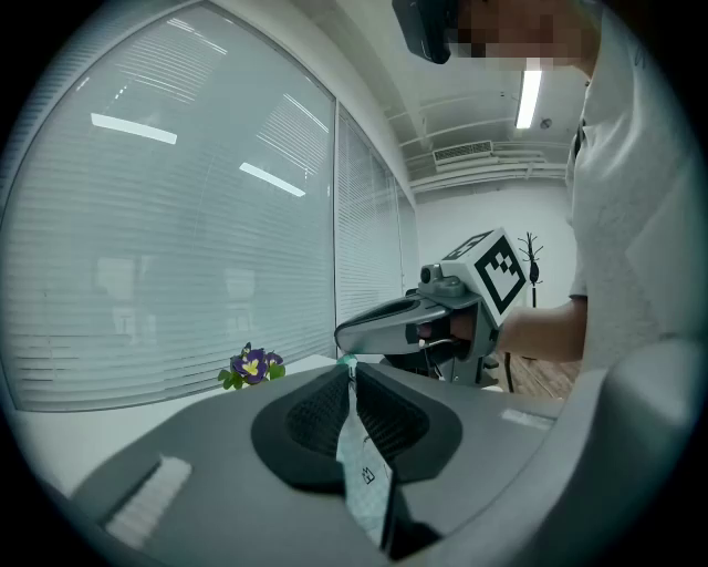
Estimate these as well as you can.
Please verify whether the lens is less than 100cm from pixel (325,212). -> Yes
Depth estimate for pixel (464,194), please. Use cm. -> 238.8
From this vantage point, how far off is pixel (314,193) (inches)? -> 26.2
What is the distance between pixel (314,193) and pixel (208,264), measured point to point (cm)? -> 50.9
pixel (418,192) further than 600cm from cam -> No
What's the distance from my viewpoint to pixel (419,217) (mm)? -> 2695
